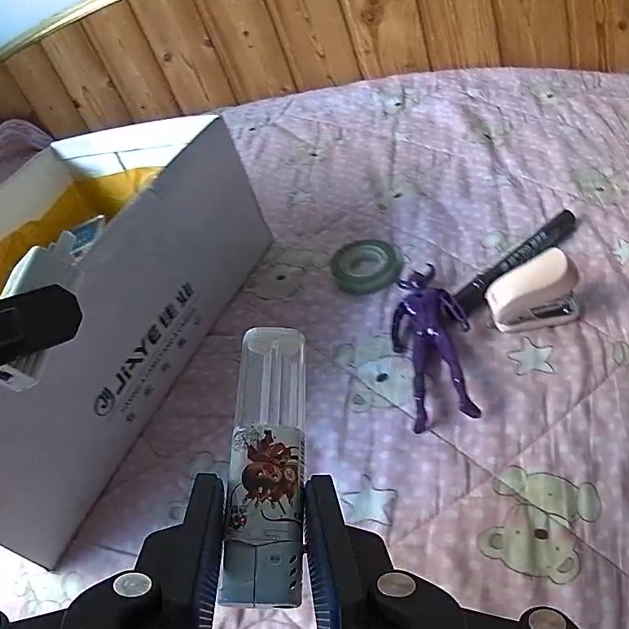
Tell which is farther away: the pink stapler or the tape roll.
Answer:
the tape roll
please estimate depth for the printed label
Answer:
4.8 in
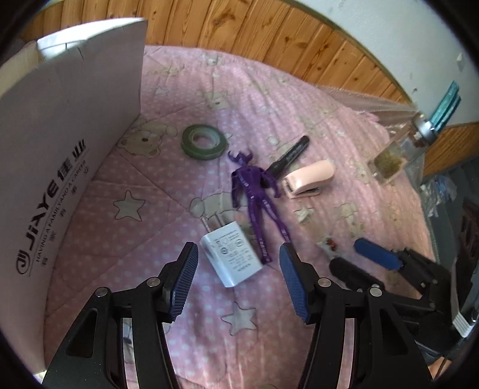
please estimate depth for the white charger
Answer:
4.9 in
